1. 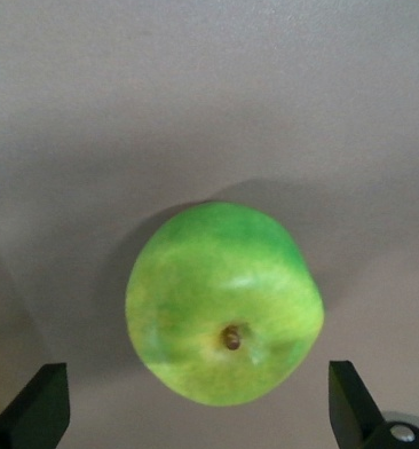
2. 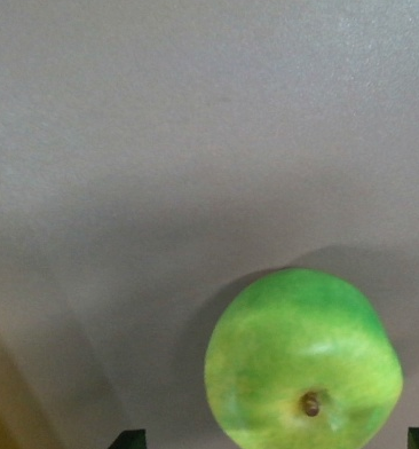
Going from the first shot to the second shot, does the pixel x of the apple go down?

no

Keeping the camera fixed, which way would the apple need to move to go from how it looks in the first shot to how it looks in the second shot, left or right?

right

